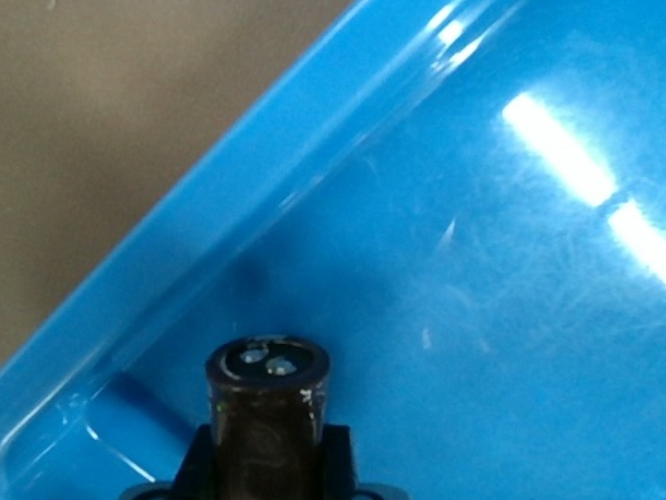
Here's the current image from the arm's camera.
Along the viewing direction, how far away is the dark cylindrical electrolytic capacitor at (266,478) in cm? 13 cm.
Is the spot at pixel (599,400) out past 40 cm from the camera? No.
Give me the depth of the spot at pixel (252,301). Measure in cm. 15 cm.
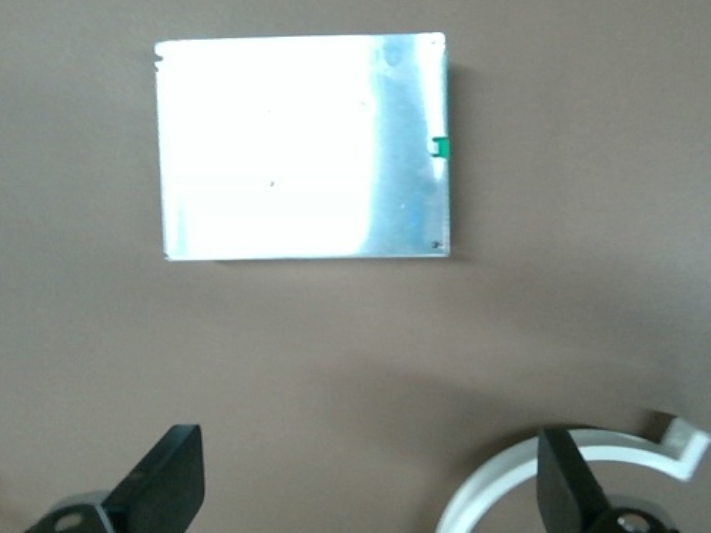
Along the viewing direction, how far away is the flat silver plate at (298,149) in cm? 25 cm.
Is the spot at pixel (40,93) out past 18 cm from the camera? Yes.
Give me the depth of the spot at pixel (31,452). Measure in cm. 33 cm.
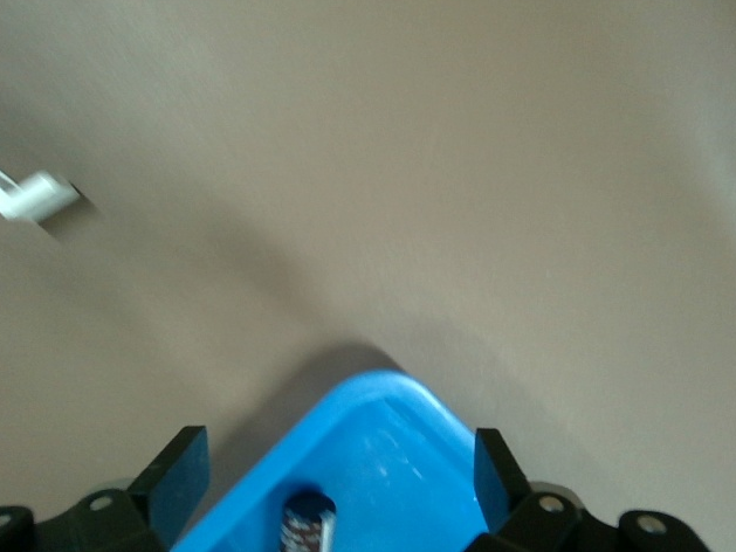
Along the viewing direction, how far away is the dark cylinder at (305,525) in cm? 22 cm.
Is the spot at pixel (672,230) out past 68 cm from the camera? No.
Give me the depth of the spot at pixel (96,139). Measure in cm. 22 cm.
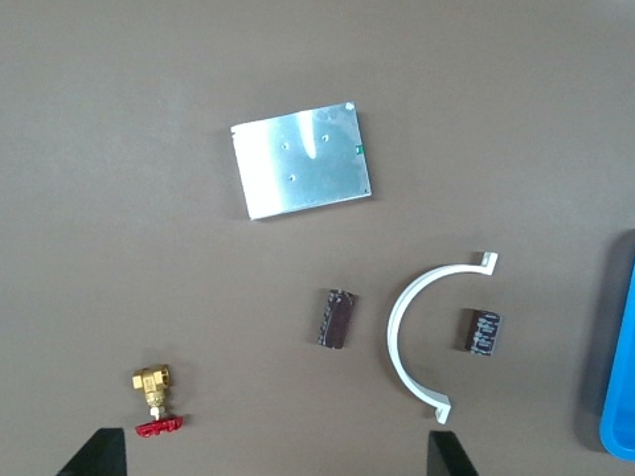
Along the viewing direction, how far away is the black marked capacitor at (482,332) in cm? 56 cm.
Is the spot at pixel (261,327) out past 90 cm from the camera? No.
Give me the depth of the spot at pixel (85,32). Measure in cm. 57 cm.
